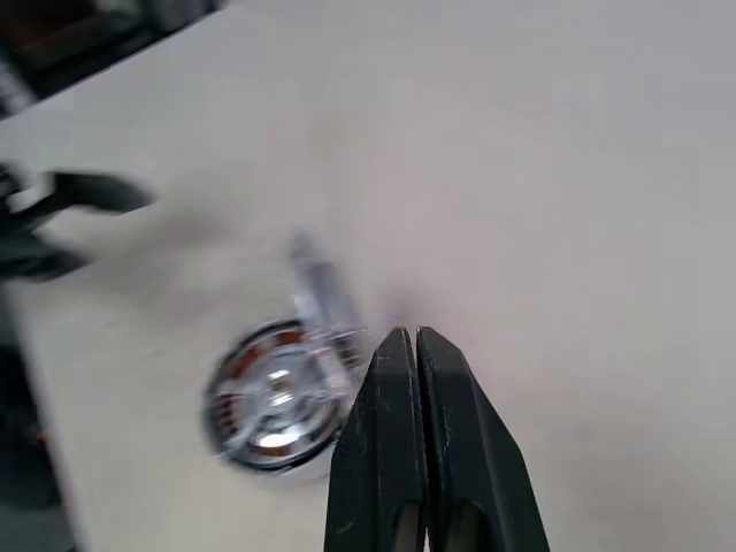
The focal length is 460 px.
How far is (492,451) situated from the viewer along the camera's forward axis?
0.221 feet

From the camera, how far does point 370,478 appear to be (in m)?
0.064

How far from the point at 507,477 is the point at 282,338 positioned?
0.204 meters

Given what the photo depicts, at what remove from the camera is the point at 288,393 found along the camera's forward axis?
23.8 centimetres

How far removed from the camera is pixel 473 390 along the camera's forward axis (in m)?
0.076

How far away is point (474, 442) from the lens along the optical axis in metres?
0.068

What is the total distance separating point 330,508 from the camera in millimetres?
62

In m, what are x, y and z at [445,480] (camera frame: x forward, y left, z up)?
(0.063, -0.011, -0.029)

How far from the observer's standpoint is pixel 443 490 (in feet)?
0.206

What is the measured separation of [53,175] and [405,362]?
32.0 centimetres

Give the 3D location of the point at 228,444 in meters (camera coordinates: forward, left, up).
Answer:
(0.227, 0.068, -0.086)

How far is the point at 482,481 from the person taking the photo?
63 mm

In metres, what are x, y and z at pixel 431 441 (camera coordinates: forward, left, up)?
(0.071, -0.011, -0.026)

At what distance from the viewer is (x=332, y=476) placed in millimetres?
67

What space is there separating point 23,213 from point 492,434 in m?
0.335
